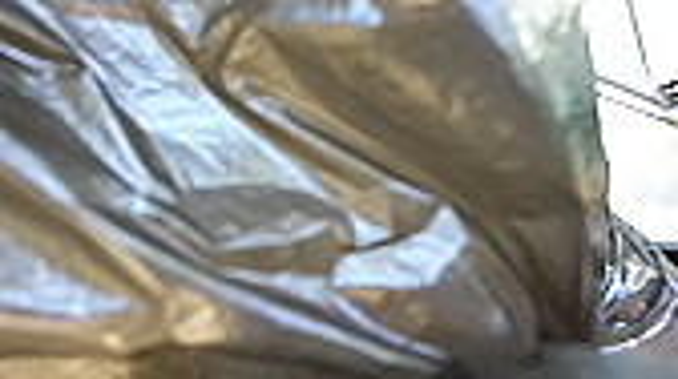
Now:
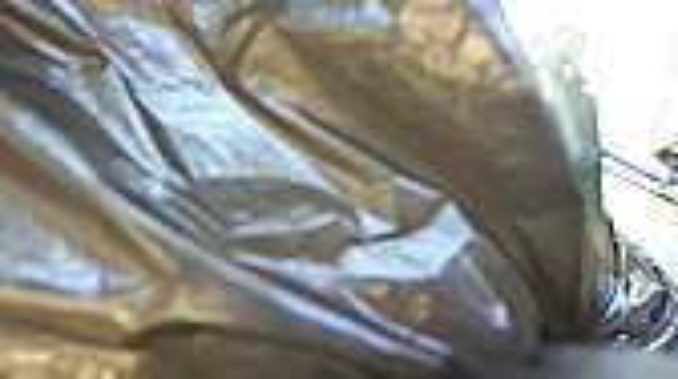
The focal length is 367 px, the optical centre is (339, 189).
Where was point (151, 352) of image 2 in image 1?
[147, 360]
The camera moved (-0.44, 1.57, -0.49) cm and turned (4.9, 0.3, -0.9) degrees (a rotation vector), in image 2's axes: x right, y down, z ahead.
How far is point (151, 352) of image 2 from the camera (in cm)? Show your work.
Match in image 1: (147, 360)
Lens distortion: small
Without the rotation = (147, 360) rotated by (-4.9, -0.3, 0.9) degrees = (133, 397)
Shift in y = 397 - 352 = 45 px
Pixels from centre = 397 - 189 = 208 px
Depth = (focal length * move down - pixels from centre * move ahead) / shift = (367 * 1.57 - 208 * (-0.49)) / 45 = (576.19 - (-101.92)) / 45 = 678.11 / 45 = 15.1 cm
